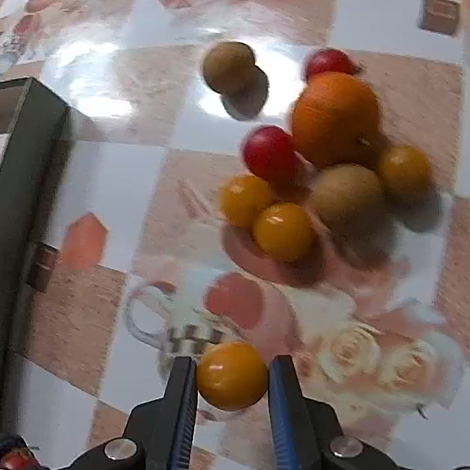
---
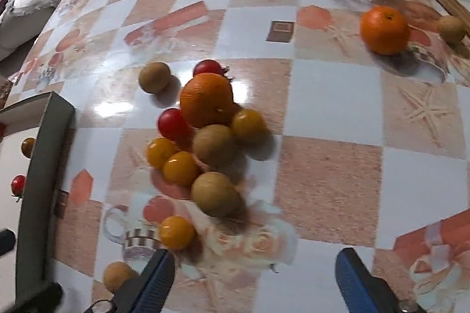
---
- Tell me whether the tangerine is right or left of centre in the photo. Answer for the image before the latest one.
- Right.
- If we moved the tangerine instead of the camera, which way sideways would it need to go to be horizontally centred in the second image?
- Left.
